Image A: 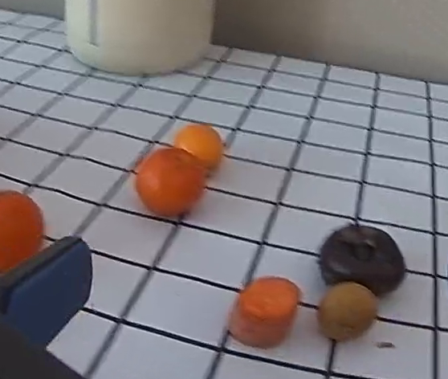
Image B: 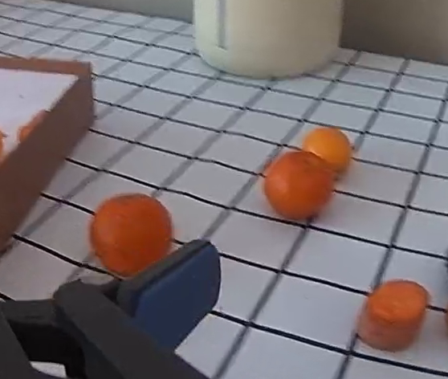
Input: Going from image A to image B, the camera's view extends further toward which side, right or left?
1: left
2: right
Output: 1
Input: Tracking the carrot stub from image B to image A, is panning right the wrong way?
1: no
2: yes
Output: 2
